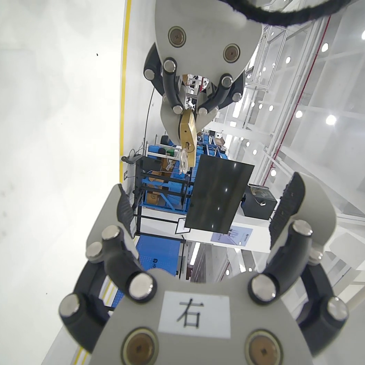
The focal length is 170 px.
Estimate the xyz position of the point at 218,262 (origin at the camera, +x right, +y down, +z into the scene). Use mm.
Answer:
(1634, 3519, 7194)

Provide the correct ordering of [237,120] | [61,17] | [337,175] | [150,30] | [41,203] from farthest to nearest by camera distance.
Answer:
[237,120] > [337,175] > [150,30] > [41,203] > [61,17]

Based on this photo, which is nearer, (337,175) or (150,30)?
(150,30)

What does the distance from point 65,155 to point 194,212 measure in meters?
2.373

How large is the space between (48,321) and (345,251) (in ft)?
14.464

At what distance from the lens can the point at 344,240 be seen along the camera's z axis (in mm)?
2886

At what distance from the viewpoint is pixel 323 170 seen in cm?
411.4

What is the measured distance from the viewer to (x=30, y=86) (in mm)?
199

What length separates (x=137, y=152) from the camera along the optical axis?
2805mm

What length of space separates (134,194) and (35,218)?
100.13 inches

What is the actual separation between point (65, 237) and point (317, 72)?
6.692m

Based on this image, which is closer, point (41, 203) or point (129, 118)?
point (41, 203)

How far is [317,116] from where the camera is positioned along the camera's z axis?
168.51 inches

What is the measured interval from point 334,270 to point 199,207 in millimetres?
4352

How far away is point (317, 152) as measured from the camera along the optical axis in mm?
4299

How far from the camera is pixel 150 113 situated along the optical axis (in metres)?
2.960

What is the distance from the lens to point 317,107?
4.249 m

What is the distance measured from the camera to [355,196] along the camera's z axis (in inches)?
130.52

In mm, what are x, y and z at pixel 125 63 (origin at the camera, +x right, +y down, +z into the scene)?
(-609, -1275, 1736)

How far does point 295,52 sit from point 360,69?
8.465ft

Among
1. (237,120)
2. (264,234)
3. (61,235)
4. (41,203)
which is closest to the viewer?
(41,203)

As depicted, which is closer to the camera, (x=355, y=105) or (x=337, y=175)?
(x=355, y=105)

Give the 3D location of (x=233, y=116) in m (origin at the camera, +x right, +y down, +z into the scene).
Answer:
(2.058, -2.625, 6.329)
